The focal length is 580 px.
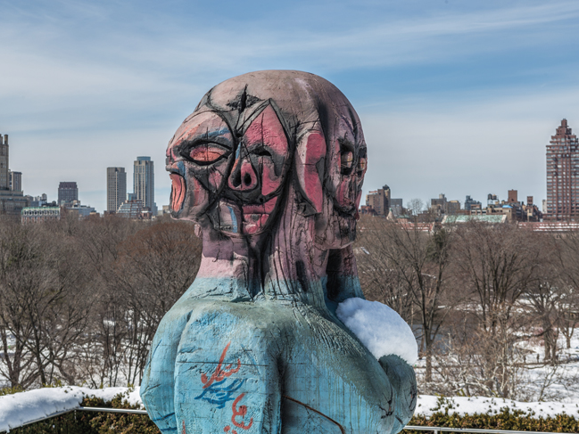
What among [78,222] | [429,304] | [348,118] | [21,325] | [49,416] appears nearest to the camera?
[348,118]

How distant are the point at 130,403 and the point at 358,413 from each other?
8.00 meters

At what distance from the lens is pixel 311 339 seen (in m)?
2.90

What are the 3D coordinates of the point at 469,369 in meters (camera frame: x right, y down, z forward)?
(6.55, 5.54, 21.21)

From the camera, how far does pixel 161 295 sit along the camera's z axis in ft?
79.5

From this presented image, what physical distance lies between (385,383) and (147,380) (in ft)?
4.12

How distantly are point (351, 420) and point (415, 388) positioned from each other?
640 mm

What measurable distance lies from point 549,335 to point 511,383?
9.43 meters

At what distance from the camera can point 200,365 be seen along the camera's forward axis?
2808 mm

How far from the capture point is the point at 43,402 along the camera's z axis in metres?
9.08

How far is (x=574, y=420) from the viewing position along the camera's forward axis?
9286mm

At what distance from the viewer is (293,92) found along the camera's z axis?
311 cm

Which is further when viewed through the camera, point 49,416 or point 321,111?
point 49,416

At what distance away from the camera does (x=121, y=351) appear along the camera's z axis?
87.9 feet

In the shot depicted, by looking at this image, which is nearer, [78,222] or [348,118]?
[348,118]

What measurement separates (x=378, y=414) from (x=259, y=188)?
129cm

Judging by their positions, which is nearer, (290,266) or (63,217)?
(290,266)

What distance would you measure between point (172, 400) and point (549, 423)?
318 inches

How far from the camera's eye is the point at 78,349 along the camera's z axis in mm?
25103

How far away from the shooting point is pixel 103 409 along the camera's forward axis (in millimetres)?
9091

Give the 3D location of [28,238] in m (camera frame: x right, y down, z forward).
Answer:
(-14.16, 1.16, 31.25)

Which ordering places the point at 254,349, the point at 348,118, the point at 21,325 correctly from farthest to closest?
the point at 21,325 → the point at 348,118 → the point at 254,349

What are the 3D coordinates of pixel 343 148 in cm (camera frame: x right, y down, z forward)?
(29, -38, 319)
